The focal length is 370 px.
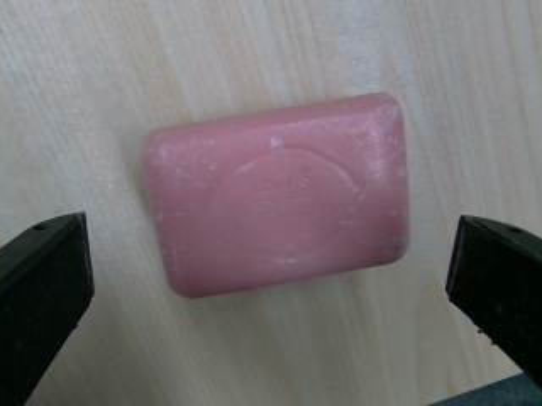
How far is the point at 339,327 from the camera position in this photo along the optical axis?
151 mm

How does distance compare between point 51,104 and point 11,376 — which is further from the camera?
point 51,104

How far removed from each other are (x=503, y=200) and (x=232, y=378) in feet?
0.415

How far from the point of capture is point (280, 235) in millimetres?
108

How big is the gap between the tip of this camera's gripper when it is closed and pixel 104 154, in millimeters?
61

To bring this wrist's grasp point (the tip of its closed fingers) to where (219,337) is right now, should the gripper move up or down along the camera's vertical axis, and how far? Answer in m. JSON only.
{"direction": "down", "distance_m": 0.047}

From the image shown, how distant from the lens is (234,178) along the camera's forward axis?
0.103 meters

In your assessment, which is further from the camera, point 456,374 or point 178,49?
point 456,374

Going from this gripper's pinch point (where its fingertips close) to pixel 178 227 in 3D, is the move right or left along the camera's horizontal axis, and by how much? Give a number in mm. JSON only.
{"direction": "left", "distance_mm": 25}

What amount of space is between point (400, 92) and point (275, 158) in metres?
0.058

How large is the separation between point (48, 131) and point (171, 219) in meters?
0.057

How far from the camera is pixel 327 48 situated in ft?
0.410

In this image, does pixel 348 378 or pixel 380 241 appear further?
pixel 348 378

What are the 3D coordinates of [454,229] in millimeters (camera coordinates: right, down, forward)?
(70, 10, 147)

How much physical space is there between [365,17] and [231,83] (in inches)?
1.93

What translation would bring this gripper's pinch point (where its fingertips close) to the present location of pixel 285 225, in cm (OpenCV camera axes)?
(0.6, 0.0, -0.5)

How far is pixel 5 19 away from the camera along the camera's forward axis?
10.9 cm

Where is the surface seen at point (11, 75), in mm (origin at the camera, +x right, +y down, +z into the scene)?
(-85, -42, 112)

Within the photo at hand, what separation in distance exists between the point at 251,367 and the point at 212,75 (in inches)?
4.50

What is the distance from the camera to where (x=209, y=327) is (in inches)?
5.64

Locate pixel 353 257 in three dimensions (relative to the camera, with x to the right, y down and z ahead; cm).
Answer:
(2.4, 1.6, 11.2)

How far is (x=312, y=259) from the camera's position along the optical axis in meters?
0.110

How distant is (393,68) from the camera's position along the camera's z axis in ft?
0.425

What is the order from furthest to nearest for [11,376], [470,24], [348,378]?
[348,378], [470,24], [11,376]

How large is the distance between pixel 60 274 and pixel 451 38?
0.139 meters

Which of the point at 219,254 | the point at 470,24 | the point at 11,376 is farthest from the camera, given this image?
the point at 470,24

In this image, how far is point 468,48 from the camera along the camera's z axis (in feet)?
0.432
